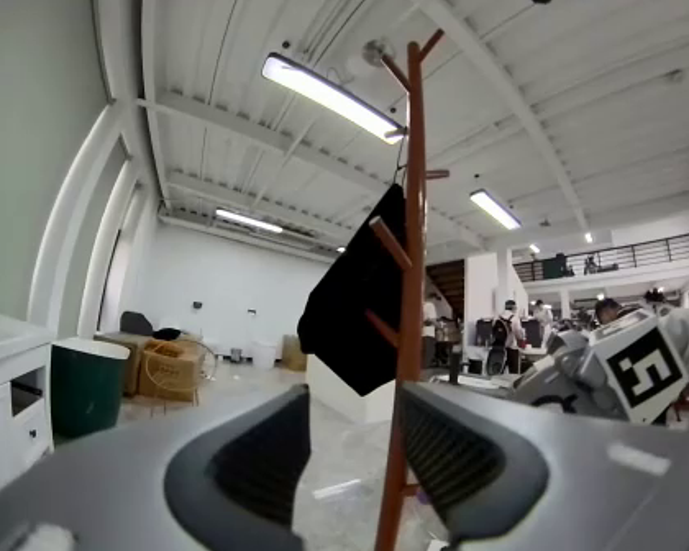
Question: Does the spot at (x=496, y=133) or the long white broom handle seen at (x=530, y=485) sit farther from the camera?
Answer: no long white broom handle visible

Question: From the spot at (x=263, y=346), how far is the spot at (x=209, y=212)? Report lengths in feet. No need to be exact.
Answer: 9 feet

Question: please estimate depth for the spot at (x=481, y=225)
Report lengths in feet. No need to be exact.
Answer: 13 feet

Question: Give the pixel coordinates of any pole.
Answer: (x=404, y=340)

